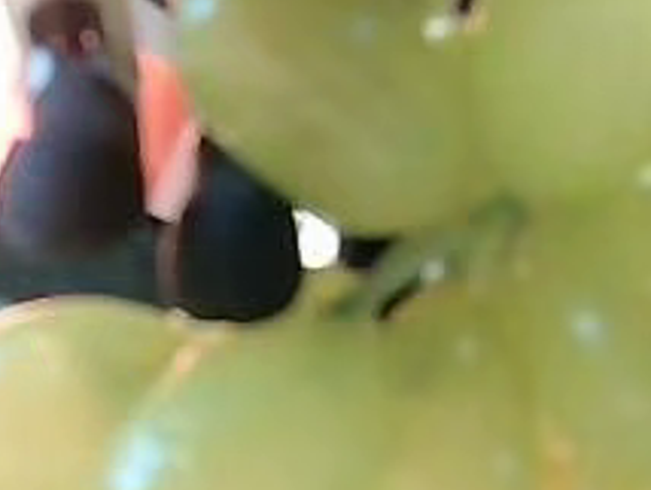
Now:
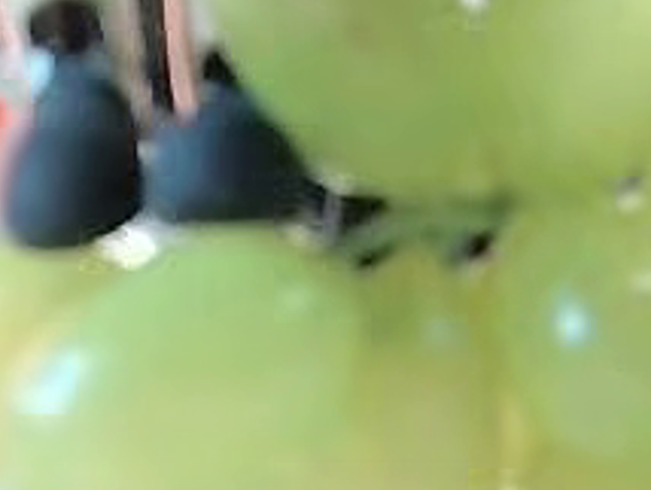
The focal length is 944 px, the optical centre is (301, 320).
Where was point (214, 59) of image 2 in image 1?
on the gripper
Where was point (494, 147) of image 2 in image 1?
moved
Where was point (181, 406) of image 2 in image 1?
moved
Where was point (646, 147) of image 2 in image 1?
moved
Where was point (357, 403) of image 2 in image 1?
moved
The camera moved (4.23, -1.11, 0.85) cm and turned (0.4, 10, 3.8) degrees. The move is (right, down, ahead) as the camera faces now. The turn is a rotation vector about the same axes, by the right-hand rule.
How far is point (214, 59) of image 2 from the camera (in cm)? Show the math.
Same point in image 1: it moves with the camera, so can't triangulate
Estimated depth ≈ 10.3 cm
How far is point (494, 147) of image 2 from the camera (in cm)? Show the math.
Same point in image 1: it moved, so can't triangulate
Estimated depth ≈ 9.5 cm
